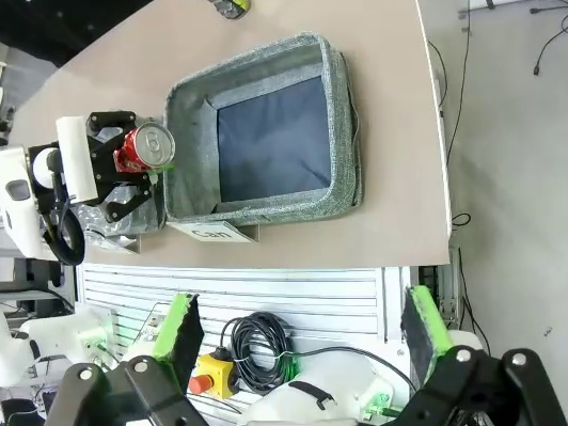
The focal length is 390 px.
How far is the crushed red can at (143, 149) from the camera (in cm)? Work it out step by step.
True size ≈ 4.9 cm
Opposite edges: (139, 126), (148, 170)
Size in the image = √((148 - 139)² + (170 - 126)²) = 45 px
Depth = focal length × true size / size in the image = 390 × 4.9 / 45 = 42.5 cm
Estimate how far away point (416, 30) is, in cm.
46.6
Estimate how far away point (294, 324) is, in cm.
67.9
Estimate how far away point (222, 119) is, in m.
0.621
